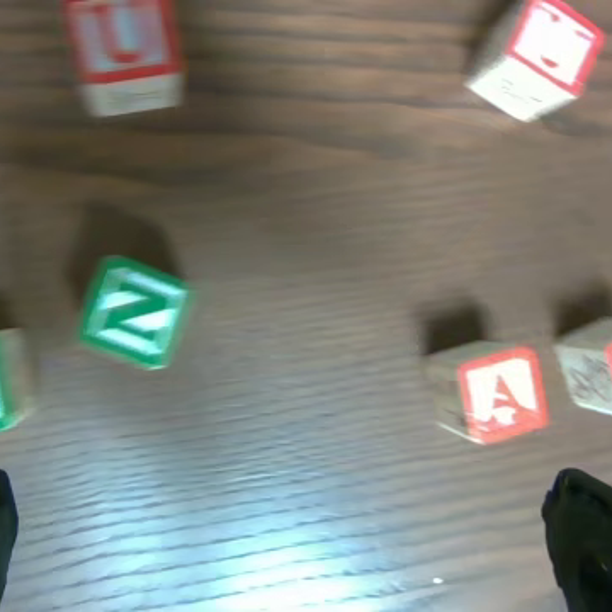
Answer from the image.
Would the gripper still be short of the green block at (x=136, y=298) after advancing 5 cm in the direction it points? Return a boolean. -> True
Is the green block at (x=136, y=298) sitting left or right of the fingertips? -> Left, as far as I can tell.
